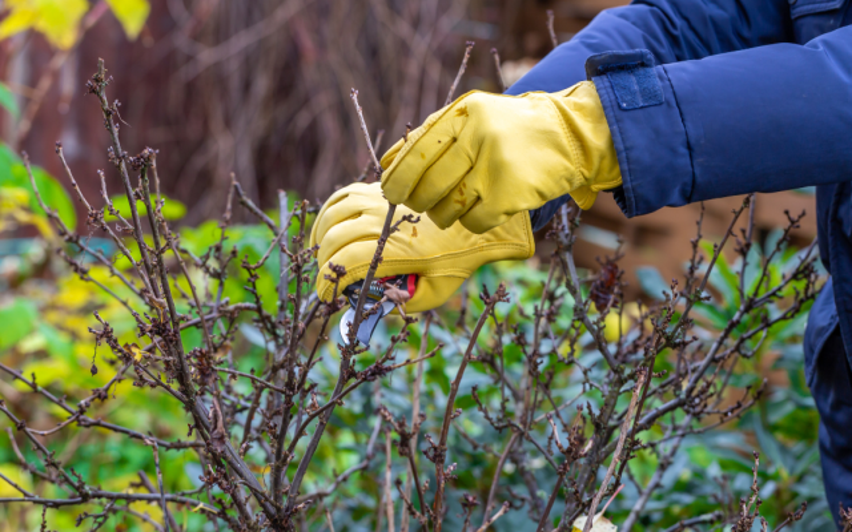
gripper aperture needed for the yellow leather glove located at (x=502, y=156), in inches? Around 3.9 inches.
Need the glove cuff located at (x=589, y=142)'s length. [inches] Around 4.0 inches.
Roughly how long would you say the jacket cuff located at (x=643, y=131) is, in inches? Around 5.0 inches.
